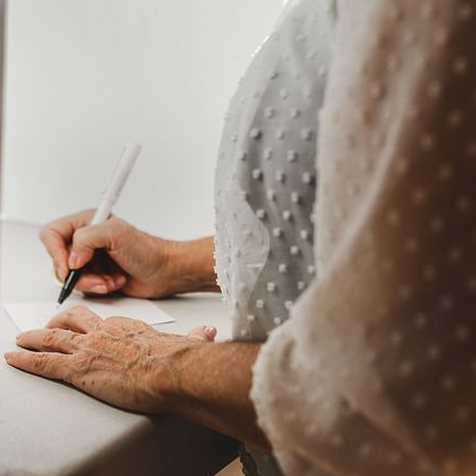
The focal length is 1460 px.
the pen observed depth ... 1127mm
distance camera to the small white paper slip ... 1047mm
measured distance the small white paper slip at [96, 304] to the pen at [105, 205] ... 105mm
lens-to-spot at pixel [425, 235] distance ... 640mm
the spot at pixel [75, 268] depth value ... 1064mm
the spot at pixel [62, 79] / the spot at pixel [57, 22] distance ... 51mm
